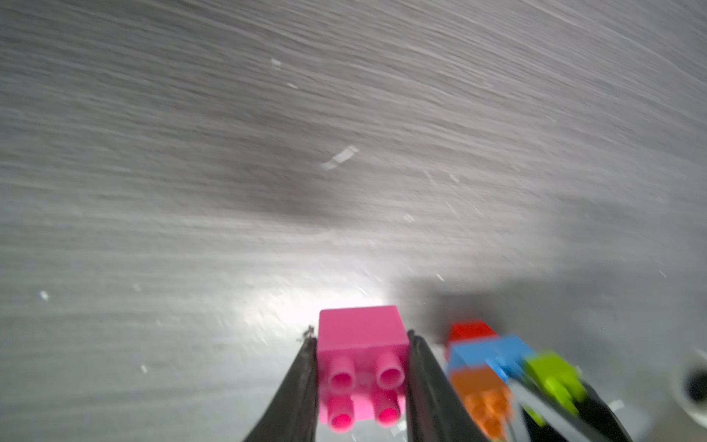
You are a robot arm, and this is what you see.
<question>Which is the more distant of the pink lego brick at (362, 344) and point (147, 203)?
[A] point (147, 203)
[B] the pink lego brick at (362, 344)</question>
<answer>A</answer>
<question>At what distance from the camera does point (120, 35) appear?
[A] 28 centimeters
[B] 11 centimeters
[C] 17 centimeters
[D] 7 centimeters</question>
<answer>B</answer>
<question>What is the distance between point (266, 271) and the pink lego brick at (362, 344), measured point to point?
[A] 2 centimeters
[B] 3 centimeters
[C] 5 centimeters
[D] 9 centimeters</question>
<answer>D</answer>
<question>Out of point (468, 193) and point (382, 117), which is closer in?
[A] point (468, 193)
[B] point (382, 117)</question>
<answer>B</answer>
